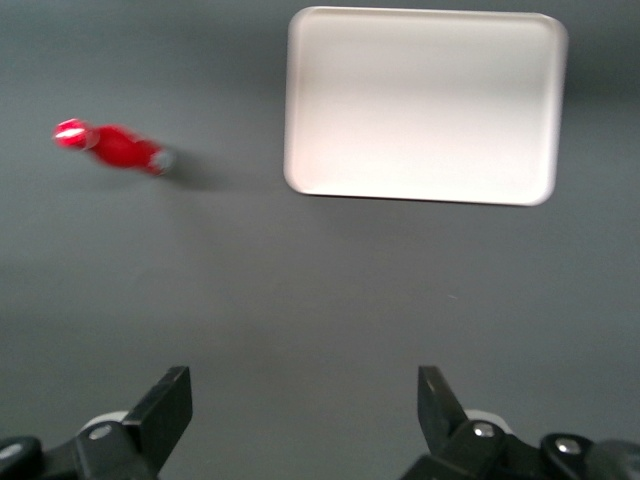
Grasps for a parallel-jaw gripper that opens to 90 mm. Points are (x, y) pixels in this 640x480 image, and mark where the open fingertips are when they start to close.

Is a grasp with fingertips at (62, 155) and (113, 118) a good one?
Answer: Yes

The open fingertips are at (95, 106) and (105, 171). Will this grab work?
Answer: Yes

